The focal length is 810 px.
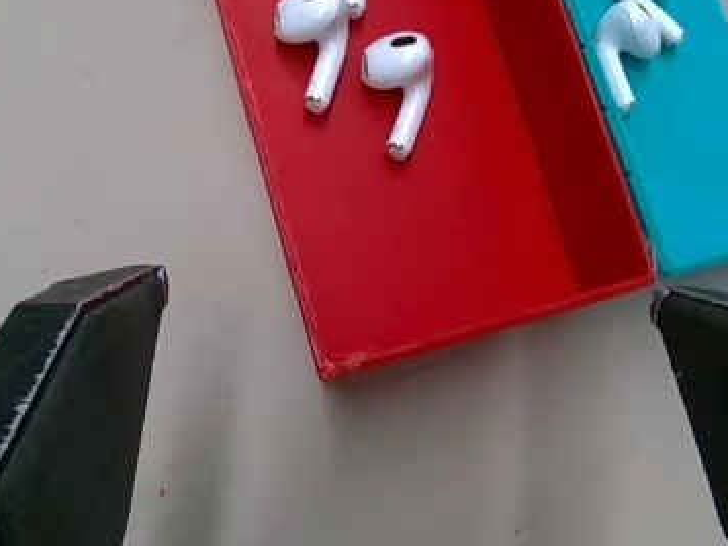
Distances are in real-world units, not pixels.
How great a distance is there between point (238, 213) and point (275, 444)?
54 mm

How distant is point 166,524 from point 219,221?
6.8 centimetres

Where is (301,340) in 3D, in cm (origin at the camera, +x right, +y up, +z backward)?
(-1.4, -1.5, -18.7)

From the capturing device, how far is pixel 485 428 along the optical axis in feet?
0.634

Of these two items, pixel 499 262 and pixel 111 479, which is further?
pixel 499 262

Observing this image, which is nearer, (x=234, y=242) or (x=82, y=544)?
(x=82, y=544)

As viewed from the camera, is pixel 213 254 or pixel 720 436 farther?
pixel 213 254

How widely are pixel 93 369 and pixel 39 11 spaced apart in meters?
0.146

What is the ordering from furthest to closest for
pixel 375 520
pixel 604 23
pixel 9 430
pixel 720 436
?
1. pixel 604 23
2. pixel 375 520
3. pixel 720 436
4. pixel 9 430

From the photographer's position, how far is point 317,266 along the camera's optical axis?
0.189m

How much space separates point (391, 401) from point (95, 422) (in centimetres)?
11.9

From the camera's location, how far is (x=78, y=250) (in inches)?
7.07

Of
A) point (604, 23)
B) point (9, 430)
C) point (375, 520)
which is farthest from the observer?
point (604, 23)

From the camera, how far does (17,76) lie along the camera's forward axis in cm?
18.6

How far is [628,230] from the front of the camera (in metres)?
0.181

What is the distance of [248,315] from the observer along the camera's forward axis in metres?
0.185

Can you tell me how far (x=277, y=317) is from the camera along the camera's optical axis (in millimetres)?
187

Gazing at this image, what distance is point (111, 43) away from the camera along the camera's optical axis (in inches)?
7.59

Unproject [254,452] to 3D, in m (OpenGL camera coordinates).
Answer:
(-0.024, -0.039, -0.179)

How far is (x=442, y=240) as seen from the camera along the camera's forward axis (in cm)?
19.8

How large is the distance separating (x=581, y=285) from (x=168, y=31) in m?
0.120

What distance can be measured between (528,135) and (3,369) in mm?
166

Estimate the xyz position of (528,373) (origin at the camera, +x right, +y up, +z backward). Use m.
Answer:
(0.040, -0.024, -0.199)
